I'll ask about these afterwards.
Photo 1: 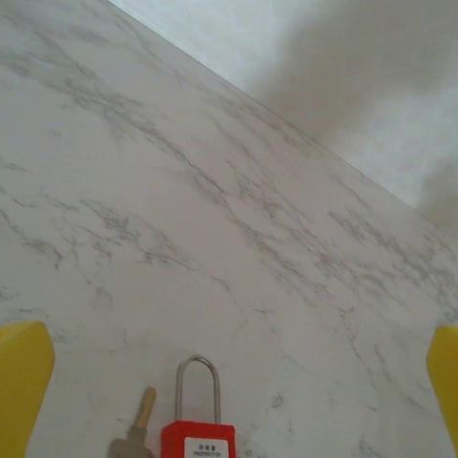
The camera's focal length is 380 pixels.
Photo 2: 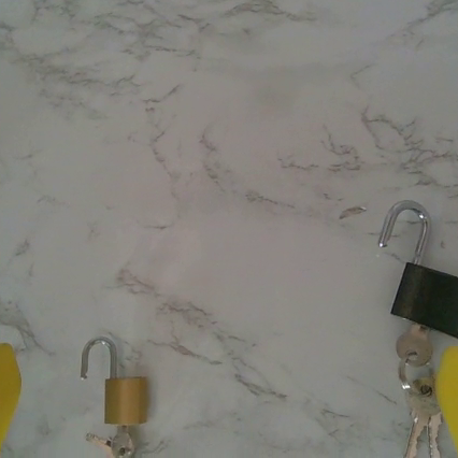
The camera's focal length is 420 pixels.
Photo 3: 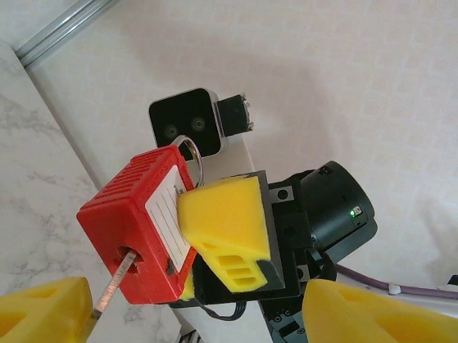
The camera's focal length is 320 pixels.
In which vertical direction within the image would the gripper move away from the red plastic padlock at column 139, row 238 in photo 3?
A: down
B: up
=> A: down
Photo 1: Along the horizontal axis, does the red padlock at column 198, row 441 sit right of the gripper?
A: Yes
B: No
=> B: No
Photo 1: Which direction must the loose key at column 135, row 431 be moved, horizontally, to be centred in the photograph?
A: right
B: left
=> A: right
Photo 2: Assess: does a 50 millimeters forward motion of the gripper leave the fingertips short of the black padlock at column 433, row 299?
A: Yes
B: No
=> A: Yes
